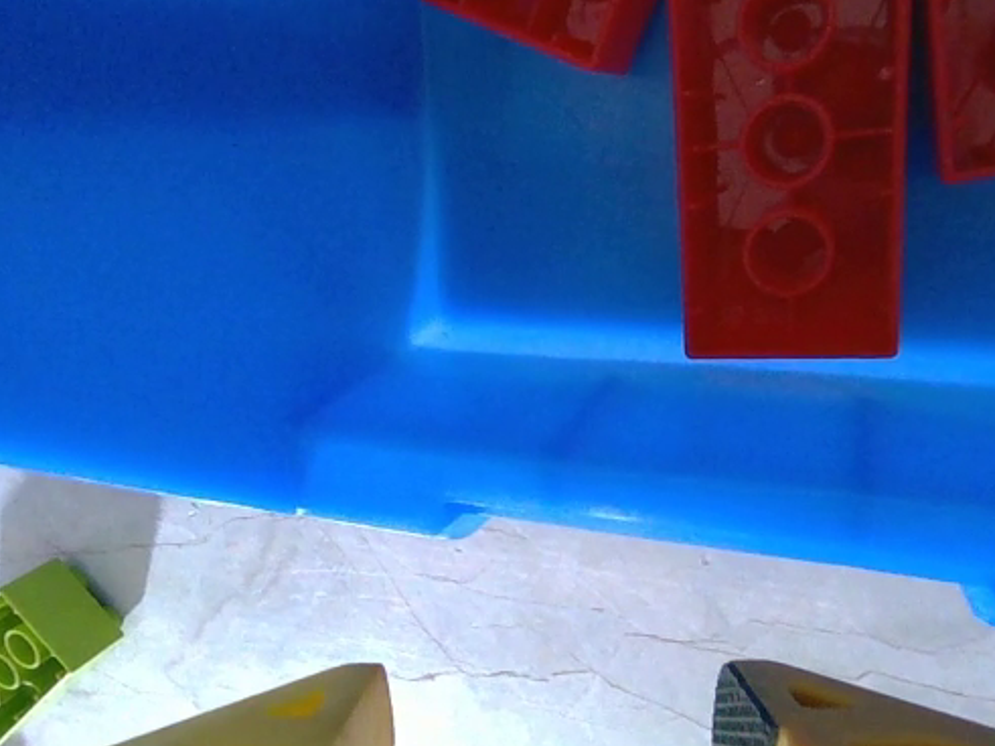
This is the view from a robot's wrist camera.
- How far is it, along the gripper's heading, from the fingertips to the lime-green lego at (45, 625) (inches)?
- ~4.2 in.
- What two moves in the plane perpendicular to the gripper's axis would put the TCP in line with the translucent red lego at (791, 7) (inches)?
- 1.3 in to the right, then 2.9 in up.
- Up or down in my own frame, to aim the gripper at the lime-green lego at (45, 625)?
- Down.
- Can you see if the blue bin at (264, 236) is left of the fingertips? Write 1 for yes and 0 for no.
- 1
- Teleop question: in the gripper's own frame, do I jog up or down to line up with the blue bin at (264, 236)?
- Up.
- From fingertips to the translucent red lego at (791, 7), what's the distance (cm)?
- ~9.8 cm.
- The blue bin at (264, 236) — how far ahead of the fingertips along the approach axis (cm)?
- ~4.6 cm.
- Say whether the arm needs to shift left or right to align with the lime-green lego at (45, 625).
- Left.
